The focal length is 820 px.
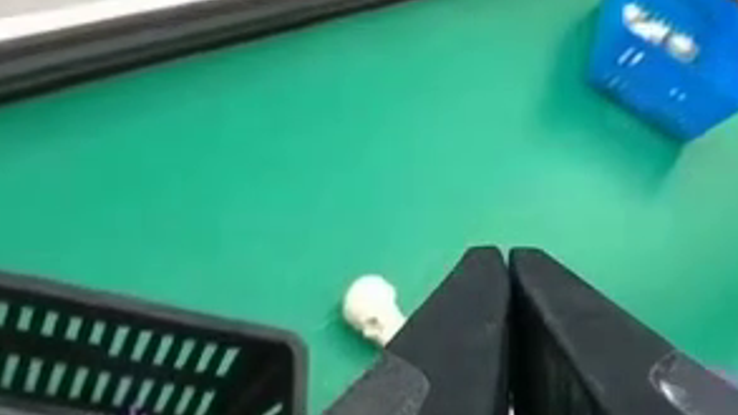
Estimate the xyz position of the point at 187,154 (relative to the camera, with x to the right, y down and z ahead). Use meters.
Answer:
(-0.081, -0.024, 0.374)

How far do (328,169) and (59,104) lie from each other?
0.412 feet

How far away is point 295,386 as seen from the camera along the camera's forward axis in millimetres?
263

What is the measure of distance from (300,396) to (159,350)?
4.8 cm

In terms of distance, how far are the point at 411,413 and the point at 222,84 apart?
1.187ft

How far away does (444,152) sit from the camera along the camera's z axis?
1.478 ft

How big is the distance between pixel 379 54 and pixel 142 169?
174 millimetres

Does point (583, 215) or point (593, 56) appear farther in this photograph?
point (593, 56)

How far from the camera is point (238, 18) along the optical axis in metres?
0.42

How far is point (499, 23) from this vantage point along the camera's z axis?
557mm

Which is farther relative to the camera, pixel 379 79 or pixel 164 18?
pixel 379 79

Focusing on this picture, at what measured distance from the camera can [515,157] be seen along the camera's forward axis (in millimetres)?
476

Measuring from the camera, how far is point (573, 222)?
463 millimetres

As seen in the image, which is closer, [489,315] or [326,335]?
[489,315]

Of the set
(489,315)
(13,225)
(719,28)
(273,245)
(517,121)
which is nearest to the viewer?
(489,315)

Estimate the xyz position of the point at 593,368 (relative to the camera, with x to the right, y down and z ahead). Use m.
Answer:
(0.020, 0.014, 0.071)

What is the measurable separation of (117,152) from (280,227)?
0.08 m

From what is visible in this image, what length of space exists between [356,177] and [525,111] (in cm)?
15.0

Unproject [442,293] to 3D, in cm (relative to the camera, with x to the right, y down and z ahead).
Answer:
(0.8, 0.9, 9.1)

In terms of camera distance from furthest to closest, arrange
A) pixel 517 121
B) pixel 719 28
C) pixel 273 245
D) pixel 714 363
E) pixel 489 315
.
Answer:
pixel 719 28 → pixel 517 121 → pixel 714 363 → pixel 273 245 → pixel 489 315

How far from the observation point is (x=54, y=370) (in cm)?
27.1

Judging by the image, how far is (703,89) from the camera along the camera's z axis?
1.754 feet

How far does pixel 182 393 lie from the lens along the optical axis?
0.28m
